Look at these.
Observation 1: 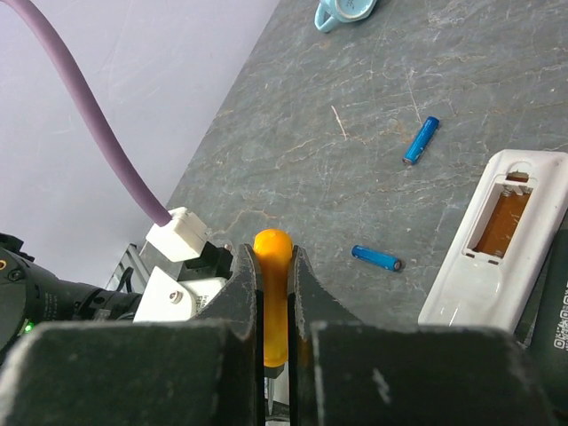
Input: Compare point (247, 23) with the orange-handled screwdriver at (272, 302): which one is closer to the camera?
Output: orange-handled screwdriver at (272, 302)
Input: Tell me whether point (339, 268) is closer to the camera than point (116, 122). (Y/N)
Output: Y.
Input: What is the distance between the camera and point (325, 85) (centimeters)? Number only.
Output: 44.5
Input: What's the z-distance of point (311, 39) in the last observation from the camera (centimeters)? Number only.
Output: 52.7
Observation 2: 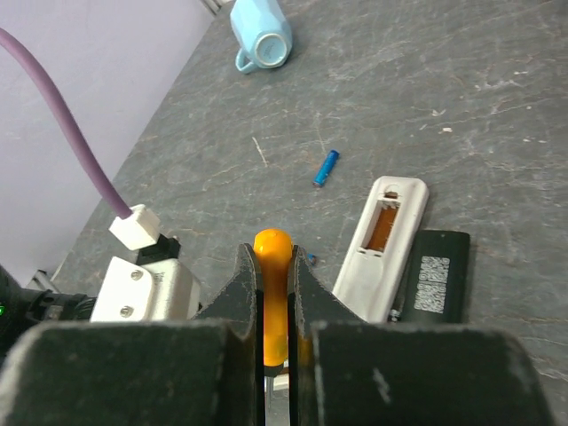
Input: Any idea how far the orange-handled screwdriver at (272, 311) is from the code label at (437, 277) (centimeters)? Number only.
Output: 15.9
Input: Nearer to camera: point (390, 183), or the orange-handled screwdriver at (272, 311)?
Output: orange-handled screwdriver at (272, 311)
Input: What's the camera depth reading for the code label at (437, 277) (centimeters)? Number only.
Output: 24.8
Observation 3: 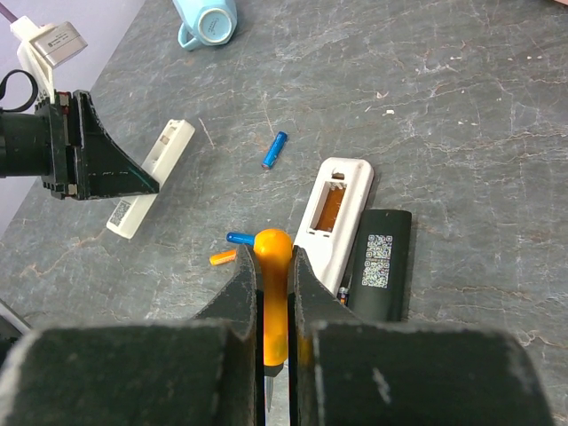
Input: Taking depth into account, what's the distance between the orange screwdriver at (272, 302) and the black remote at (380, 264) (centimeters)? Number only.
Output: 14.5
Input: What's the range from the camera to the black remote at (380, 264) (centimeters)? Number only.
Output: 25.9
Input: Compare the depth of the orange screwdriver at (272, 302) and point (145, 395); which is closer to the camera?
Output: point (145, 395)
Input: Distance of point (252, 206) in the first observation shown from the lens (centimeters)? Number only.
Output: 44.7
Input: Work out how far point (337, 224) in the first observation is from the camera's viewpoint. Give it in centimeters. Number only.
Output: 32.6
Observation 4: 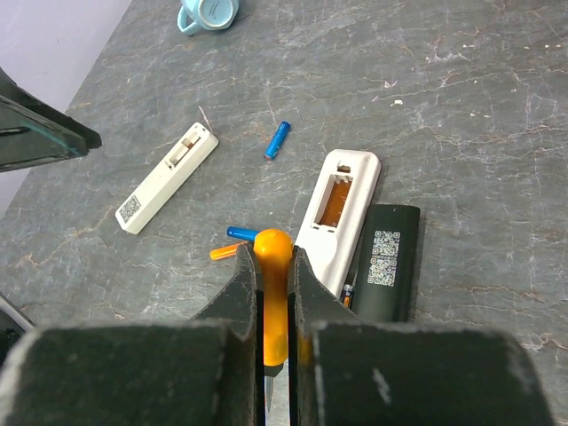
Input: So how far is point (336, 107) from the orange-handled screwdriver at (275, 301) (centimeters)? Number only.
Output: 25.7
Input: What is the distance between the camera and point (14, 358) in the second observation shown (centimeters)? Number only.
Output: 3.2
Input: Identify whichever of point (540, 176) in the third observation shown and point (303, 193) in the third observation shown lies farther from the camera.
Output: point (303, 193) in the third observation shown
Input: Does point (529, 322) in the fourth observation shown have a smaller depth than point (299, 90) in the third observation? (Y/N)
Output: Y.
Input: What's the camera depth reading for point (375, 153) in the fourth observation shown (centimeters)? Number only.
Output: 30.6
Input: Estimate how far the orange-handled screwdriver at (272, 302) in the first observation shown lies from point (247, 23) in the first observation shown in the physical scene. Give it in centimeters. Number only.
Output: 76.7
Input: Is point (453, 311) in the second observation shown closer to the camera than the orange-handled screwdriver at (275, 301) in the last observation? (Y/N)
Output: N.
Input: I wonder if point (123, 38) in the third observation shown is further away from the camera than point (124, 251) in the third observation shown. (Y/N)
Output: Y.
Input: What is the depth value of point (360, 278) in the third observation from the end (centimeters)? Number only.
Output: 27.4
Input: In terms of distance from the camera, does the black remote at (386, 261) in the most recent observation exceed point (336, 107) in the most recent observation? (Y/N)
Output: N.
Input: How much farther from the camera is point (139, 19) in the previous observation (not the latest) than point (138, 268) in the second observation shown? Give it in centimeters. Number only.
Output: 51.6
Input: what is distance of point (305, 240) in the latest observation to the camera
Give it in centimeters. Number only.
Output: 28.0
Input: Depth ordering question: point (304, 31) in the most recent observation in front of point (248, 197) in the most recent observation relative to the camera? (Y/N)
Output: N.
